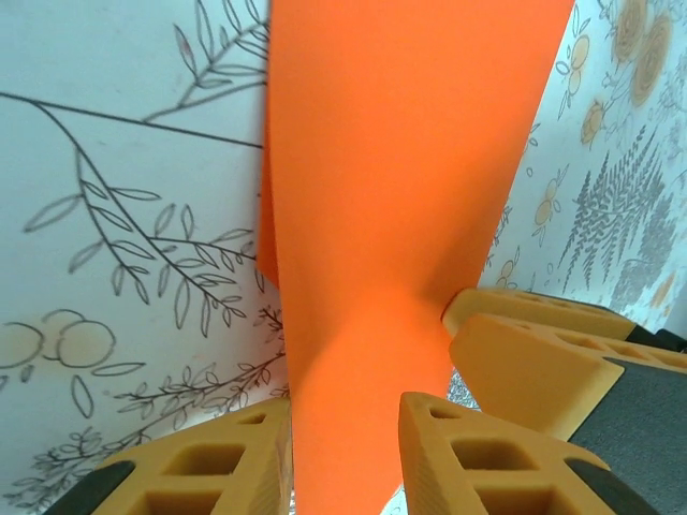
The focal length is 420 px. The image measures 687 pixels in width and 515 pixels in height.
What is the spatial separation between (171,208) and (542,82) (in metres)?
0.13

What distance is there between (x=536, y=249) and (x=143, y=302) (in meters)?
0.17

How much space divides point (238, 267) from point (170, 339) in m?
0.02

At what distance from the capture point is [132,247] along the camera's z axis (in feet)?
0.24

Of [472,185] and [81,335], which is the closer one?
[81,335]

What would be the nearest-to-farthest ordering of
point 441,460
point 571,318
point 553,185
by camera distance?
point 441,460 → point 571,318 → point 553,185

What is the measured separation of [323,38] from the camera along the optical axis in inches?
3.21

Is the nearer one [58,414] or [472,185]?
[58,414]

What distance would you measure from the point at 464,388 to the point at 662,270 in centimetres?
34.6

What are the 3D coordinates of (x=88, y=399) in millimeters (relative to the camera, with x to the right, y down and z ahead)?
(-46, 26, 77)

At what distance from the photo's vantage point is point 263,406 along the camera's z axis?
0.08 metres

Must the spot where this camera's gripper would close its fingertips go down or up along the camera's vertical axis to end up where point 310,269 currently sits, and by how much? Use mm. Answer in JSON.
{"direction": "up", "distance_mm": 32}

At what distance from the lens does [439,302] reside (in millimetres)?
146

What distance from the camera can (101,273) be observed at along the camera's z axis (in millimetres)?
71

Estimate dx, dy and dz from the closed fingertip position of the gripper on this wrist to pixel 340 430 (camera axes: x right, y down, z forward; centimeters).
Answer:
(-0.1, 1.8, 3.5)

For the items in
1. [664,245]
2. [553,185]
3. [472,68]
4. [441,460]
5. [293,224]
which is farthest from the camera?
[664,245]

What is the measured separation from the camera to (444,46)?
103 millimetres

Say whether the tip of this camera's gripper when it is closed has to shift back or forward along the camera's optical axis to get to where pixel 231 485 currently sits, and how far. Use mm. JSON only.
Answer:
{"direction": "back", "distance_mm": 35}

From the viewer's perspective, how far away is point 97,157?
6.4cm

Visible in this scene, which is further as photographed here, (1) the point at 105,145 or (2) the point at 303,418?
(2) the point at 303,418

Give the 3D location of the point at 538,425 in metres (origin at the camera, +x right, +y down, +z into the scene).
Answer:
(0.048, 0.040, 0.101)

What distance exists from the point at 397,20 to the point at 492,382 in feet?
0.30

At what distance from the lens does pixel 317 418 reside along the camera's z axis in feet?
0.39

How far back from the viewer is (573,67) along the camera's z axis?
151mm

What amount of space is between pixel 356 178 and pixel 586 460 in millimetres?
69

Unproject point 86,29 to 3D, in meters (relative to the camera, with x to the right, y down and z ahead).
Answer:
(-0.035, -0.032, 0.058)

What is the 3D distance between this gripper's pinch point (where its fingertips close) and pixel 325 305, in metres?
0.03
